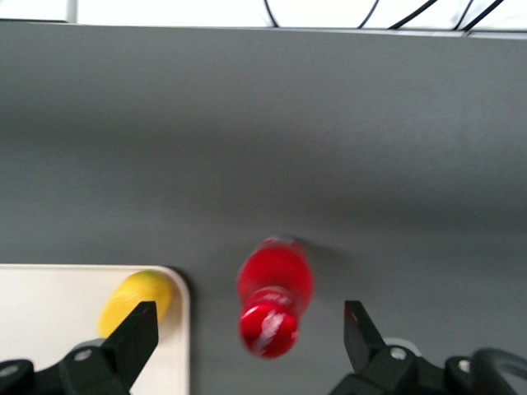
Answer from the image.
From the tips of the fingers, how far forward along the approach axis is the small plastic coke bottle located at 275,277, in millimetres? Answer: 34 mm
In order to align with the small plastic coke bottle located at 275,277, should the arm translate left or right? Answer: right
